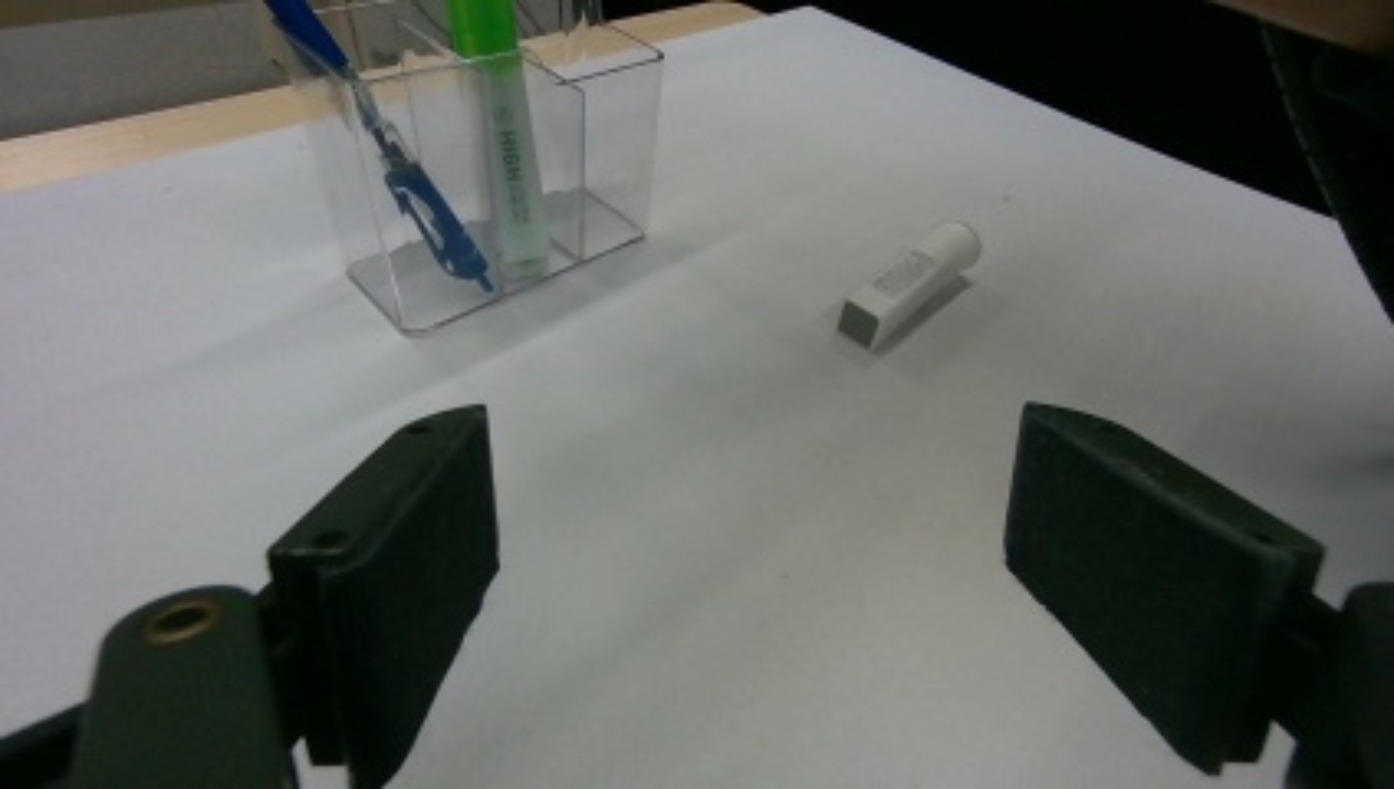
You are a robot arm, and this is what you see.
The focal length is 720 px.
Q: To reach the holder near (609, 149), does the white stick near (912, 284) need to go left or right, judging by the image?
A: left
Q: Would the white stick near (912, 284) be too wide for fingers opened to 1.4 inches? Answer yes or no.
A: no
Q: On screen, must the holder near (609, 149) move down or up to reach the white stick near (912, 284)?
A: down
